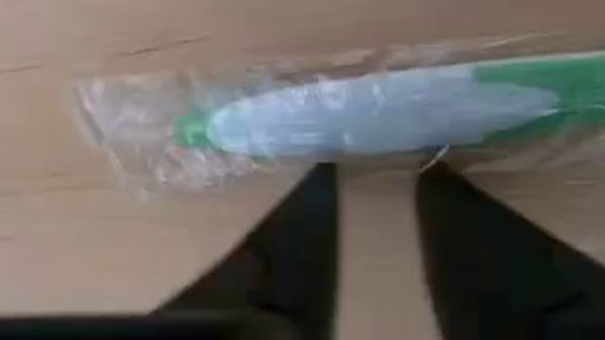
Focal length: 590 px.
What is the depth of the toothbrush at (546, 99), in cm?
8.5
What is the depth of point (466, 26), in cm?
9.2
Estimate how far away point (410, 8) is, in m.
0.094
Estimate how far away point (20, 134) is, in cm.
12.2
